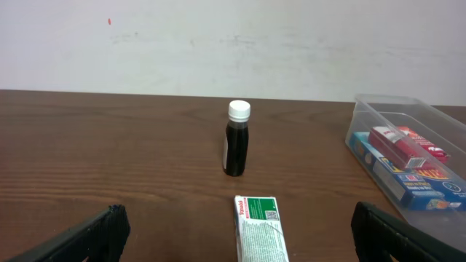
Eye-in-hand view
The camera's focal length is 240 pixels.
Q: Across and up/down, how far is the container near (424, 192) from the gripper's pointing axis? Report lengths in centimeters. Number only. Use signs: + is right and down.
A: (25.1, 13.6)
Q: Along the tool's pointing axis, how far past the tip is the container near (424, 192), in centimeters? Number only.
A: 17.1
